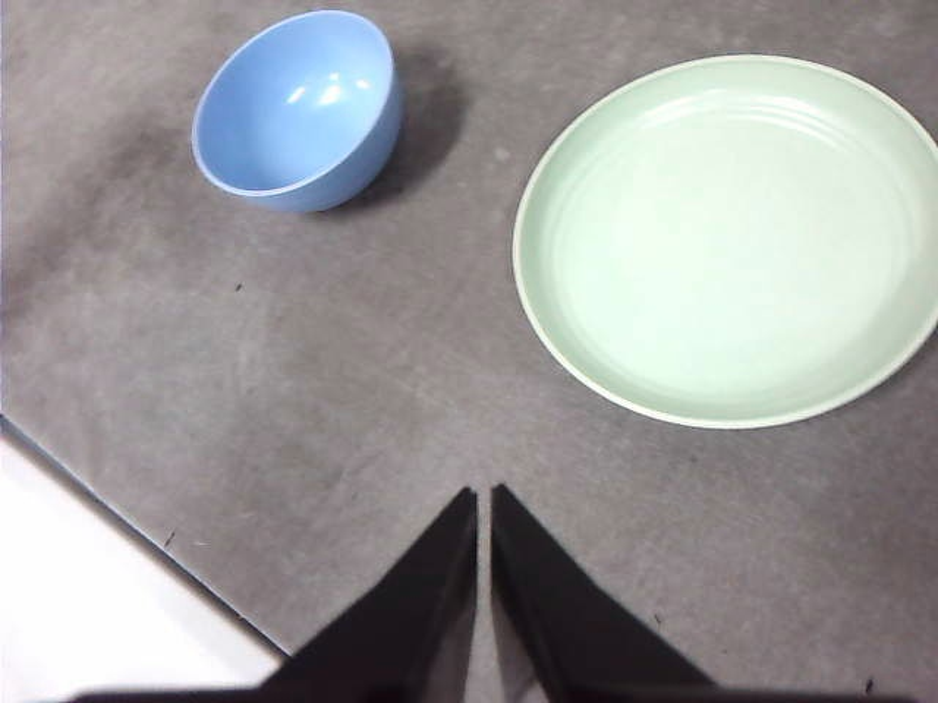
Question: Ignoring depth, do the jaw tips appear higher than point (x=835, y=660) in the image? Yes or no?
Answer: Yes

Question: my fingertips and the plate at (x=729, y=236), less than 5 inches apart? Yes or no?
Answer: No

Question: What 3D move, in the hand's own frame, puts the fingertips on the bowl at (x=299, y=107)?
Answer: 4.8 inches left; 2.5 inches up; 14.7 inches forward

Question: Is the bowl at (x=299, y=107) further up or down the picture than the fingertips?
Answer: Up

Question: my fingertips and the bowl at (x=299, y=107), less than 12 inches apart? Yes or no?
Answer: No

